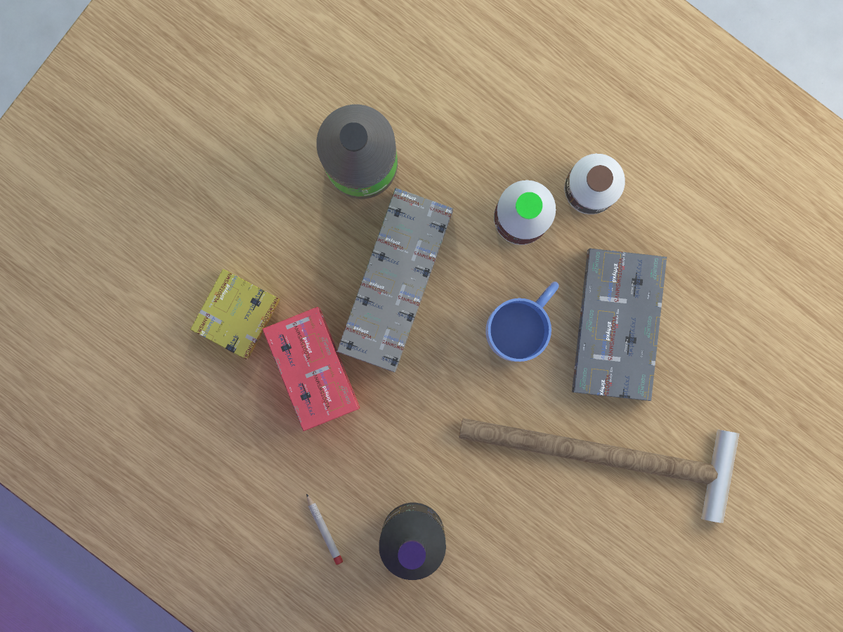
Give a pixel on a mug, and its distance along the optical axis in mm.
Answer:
(520, 327), 2640 mm

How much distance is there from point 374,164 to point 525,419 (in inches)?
16.61

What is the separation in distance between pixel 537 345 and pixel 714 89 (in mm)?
380

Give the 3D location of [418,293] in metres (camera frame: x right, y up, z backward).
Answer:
(-0.004, 0.026, -2.570)

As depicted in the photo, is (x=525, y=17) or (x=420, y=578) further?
(x=525, y=17)

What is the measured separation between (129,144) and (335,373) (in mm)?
384

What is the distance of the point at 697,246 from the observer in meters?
2.646

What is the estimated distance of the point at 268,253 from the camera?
2.647 m

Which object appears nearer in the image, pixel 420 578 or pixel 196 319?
pixel 420 578

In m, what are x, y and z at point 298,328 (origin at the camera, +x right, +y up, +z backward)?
(-0.146, -0.015, -2.572)

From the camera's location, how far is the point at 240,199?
264.8 cm

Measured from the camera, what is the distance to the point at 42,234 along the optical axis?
2.647 metres

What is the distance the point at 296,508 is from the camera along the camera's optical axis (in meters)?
2.640

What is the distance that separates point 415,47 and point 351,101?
0.102 metres

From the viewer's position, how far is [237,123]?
8.695 ft

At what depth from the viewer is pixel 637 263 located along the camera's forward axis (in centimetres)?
260.7

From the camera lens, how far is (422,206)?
2573mm
